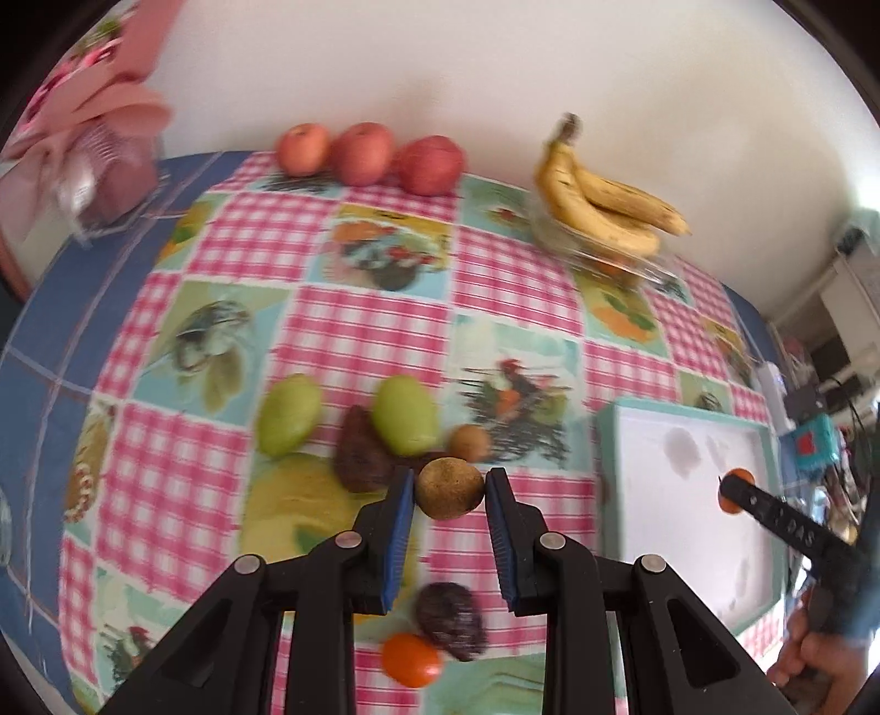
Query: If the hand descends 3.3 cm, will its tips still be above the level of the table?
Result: yep
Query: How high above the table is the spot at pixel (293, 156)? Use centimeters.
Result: It's 2 cm up.
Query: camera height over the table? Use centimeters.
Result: It's 21 cm up.
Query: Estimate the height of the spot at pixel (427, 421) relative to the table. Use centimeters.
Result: Its height is 3 cm.
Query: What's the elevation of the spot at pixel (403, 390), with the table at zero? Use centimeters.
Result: Its height is 3 cm.
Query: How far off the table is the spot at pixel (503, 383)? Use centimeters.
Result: It's 0 cm up.
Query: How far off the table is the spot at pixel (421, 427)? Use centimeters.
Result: It's 3 cm up.
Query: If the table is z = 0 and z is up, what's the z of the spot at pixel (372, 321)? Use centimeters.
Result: It's 0 cm up.
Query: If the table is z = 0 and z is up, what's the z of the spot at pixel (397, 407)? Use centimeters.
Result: Its height is 3 cm.
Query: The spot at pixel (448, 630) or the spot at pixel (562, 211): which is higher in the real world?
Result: The spot at pixel (562, 211) is higher.
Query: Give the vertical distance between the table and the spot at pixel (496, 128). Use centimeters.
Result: Its height is 6 cm.
